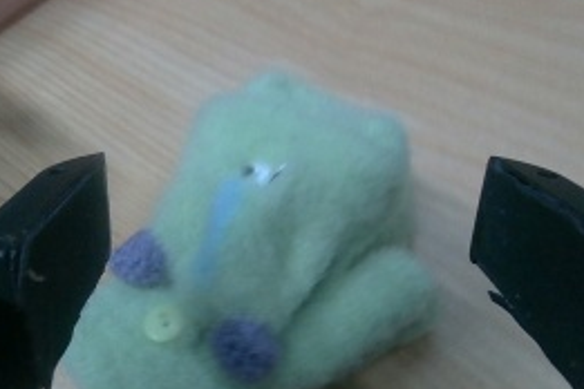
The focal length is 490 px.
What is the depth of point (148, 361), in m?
0.124
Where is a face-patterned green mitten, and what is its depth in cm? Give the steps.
Location: (265, 289)
Opposite edges: (66, 363), (408, 164)
Span in pixels = sqrt((408 - 66)^2 + (363 - 164)^2) = 396 px
Physical span: about 10.7 cm
Distance = focal length * physical span / span in pixels = 490 * 10.7 / 396 = 13.2 cm
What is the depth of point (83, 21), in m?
0.272
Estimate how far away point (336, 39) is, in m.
0.227
